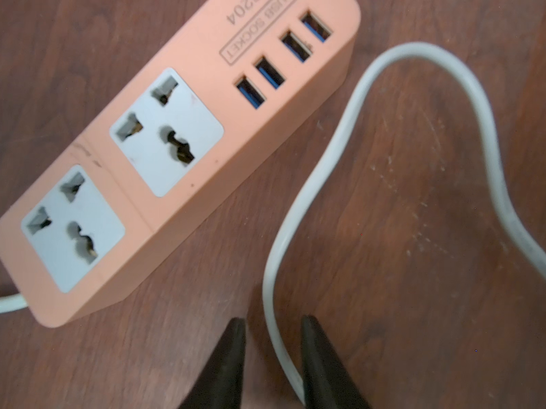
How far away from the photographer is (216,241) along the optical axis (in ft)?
0.37

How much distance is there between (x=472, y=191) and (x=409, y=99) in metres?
0.05

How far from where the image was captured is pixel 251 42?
8.3 cm

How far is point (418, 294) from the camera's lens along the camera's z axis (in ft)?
0.33

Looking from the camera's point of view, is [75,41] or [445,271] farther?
[75,41]

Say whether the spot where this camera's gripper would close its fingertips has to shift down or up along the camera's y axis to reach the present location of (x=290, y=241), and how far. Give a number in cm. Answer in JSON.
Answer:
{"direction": "up", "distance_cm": 3.4}

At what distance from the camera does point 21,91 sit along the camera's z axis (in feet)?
0.43

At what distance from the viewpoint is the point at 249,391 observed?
10.7 cm

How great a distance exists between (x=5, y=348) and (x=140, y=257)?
0.10 m

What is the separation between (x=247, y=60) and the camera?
3.27 inches

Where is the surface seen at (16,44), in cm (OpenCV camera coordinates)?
(-15.0, -8.8, 13.5)

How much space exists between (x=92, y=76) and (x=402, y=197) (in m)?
0.17

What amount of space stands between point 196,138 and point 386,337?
0.363 ft

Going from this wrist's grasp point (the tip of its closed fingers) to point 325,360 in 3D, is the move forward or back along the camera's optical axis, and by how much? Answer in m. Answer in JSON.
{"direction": "back", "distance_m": 0.027}

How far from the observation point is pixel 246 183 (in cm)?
11.3

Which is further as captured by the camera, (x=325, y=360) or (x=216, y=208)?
(x=216, y=208)

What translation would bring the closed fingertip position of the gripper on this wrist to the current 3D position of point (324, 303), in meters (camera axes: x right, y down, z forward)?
(0.022, -0.007, 0.009)

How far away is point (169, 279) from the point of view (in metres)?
0.11

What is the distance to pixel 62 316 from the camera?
8.6 cm

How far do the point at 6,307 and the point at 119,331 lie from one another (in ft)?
0.18

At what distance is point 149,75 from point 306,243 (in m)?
0.09

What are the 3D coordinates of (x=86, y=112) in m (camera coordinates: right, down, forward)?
(-0.102, -0.047, 0.127)

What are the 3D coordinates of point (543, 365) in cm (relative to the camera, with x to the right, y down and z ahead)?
(11.0, 6.1, 9.2)

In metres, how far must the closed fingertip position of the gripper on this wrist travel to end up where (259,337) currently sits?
0.02

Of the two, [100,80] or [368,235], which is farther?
[100,80]

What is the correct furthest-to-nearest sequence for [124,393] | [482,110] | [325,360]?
[124,393]
[482,110]
[325,360]

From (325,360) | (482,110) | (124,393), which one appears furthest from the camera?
(124,393)
